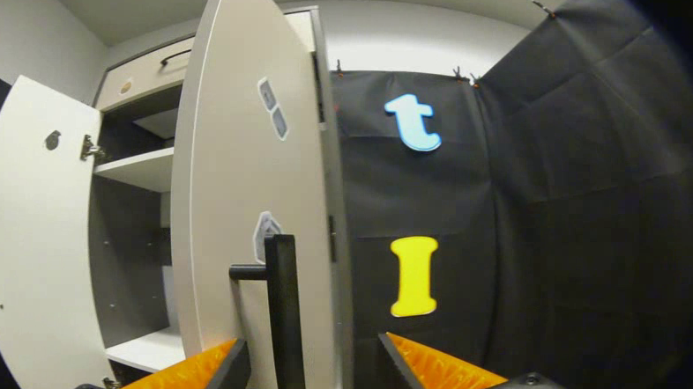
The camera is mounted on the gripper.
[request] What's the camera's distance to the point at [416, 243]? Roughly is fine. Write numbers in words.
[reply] Thirty-seven inches
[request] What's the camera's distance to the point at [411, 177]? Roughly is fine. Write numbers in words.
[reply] Thirty-nine inches
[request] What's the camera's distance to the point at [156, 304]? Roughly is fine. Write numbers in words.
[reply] Twenty-two inches
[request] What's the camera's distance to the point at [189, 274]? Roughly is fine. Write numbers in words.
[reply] Four inches
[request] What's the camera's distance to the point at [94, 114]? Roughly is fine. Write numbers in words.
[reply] Sixteen inches
